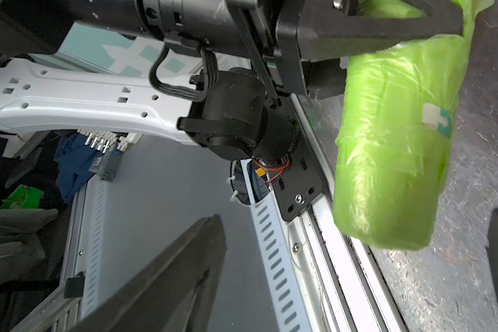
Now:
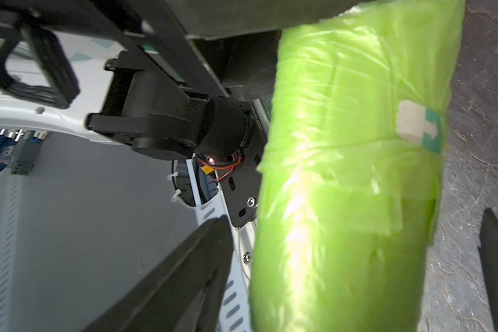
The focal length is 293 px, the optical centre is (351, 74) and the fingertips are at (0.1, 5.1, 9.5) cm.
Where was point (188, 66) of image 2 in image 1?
[291, 76]
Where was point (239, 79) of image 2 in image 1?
[317, 85]
